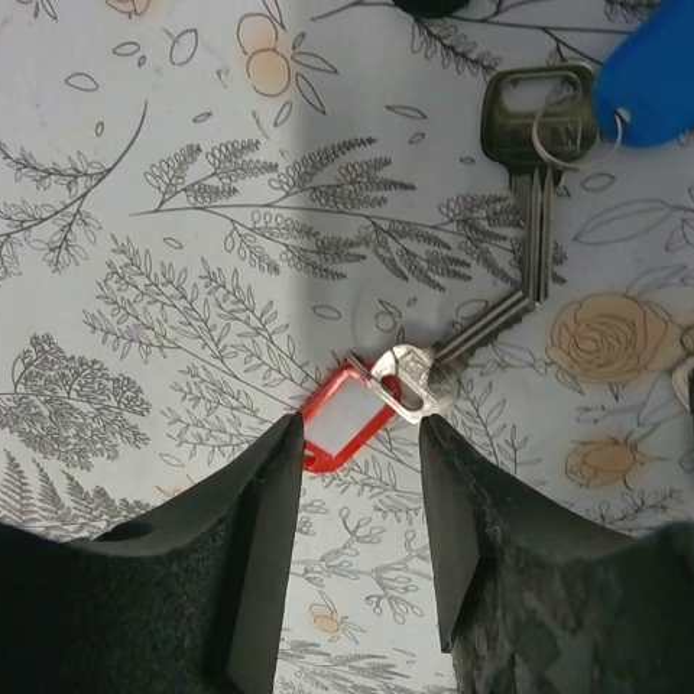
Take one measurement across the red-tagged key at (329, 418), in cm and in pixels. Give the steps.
True size ≈ 2.3 cm
Edge pixels: (310, 398), (359, 449)
Size in the image = √((359 − 310)² + (449 − 398)²) = 71 px
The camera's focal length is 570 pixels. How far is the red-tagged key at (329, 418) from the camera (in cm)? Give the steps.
Distance = focal length × true size ÷ size in the image = 570 × 2.3 ÷ 71 = 18.5 cm
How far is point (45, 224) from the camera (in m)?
0.164
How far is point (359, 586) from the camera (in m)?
0.212
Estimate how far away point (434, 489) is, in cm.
12.1
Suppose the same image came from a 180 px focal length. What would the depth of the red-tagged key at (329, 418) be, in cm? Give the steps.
Distance = focal length × true size ÷ size in the image = 180 × 2.3 ÷ 71 = 5.8 cm
